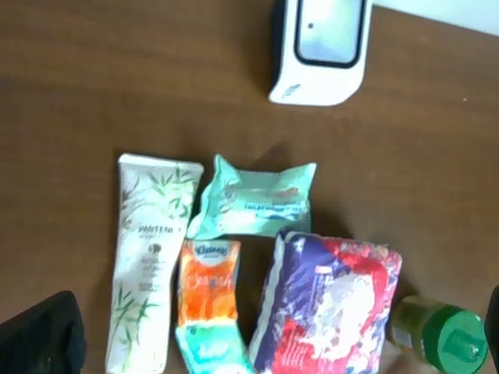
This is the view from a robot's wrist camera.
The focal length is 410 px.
what depth is the green bottle at (435, 330) at
Report lengths in centimetres.
39.9
Is the green bottle at (435, 330) right of the gripper or left of it?
right
